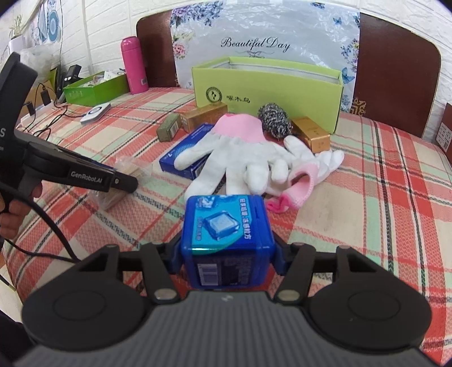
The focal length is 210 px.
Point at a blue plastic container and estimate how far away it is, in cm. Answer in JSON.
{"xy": [226, 241], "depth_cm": 10.6}
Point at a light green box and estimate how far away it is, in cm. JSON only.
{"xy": [245, 83], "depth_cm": 33.4}
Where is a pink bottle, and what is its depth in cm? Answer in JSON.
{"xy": [130, 47], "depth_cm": 49.2}
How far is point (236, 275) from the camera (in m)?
0.11
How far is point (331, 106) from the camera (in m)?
0.29
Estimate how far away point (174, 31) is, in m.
0.46
